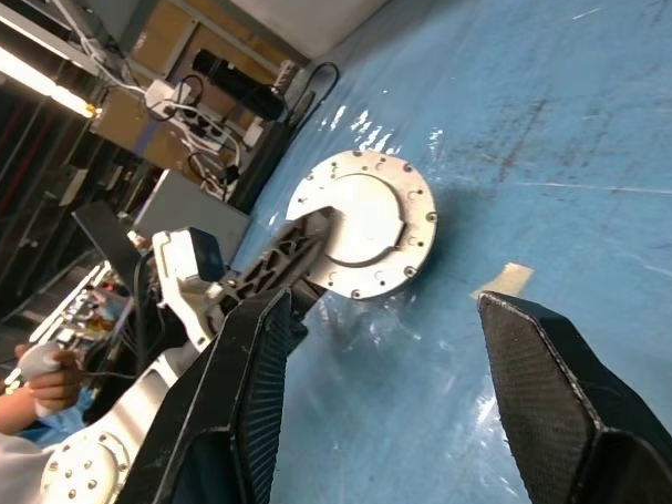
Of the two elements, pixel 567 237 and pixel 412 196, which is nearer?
pixel 567 237

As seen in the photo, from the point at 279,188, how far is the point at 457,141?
471mm

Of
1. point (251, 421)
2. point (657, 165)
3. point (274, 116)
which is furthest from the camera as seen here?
point (274, 116)

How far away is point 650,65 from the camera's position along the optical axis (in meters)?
0.208

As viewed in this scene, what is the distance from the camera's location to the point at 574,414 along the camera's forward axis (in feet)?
0.210

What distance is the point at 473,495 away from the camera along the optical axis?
17.6 cm

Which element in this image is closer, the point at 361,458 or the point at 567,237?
the point at 567,237

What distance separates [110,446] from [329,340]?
0.526ft

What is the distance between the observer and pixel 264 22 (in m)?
1.048

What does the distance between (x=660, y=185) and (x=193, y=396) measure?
0.192 metres

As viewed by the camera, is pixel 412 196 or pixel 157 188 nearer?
pixel 412 196

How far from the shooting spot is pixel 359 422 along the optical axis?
0.260 metres

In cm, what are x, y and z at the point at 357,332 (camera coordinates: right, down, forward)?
(1.5, 5.8, 31.3)

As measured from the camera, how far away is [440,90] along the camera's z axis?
40.0 cm

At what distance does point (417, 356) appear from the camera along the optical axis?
24.6cm

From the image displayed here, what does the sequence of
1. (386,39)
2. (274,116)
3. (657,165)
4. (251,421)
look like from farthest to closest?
(274,116)
(386,39)
(657,165)
(251,421)

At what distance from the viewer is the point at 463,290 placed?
241 millimetres

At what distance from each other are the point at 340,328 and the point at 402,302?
69 millimetres

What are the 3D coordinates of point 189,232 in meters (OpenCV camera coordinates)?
(-0.099, -0.013, 0.297)

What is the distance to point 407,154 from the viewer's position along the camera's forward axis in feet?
1.278

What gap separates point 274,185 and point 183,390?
2.484ft

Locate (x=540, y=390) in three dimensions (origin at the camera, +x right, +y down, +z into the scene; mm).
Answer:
(35, 24, 74)

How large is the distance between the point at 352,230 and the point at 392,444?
11.8 centimetres
